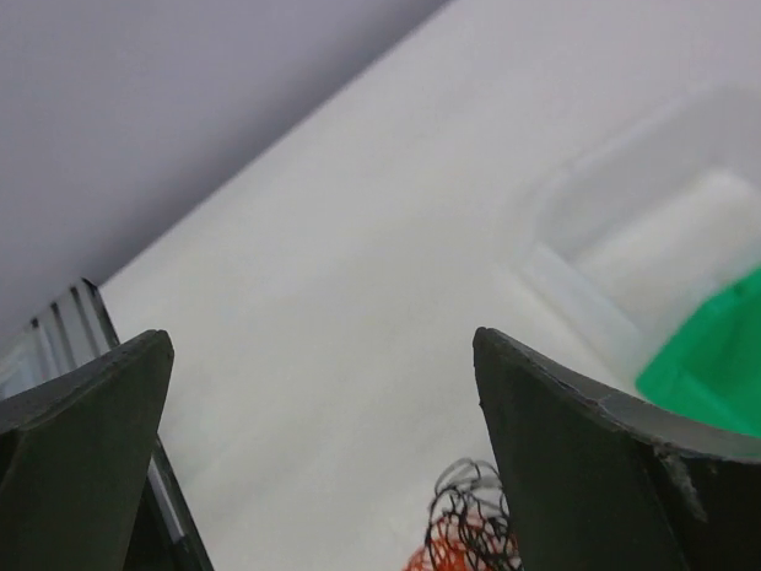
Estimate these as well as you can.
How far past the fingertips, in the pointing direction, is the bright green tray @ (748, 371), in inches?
2.8 inches from the fingertips.
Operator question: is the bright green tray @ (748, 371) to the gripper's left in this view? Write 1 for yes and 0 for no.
0
